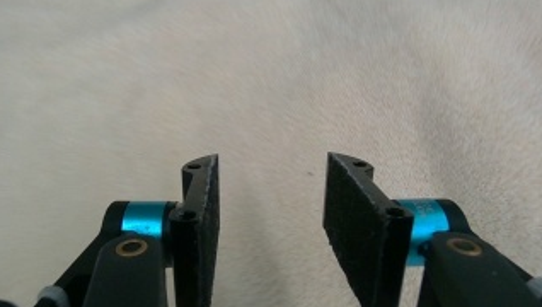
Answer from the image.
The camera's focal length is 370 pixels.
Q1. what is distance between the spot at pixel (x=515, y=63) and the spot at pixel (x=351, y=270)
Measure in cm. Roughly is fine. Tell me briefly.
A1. Estimated: 19 centimeters.

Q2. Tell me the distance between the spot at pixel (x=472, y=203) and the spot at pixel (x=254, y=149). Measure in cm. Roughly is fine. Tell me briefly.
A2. Somewhere around 10 centimeters.

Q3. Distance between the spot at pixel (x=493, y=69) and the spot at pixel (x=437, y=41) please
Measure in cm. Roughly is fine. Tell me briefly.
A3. Around 3 centimeters.

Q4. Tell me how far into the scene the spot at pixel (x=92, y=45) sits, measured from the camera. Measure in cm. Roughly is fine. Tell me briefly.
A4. 20 centimeters.

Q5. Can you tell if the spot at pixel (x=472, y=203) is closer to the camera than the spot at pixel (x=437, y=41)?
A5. Yes.

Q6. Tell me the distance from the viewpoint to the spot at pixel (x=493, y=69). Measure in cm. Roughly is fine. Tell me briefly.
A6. Roughly 21 centimeters.

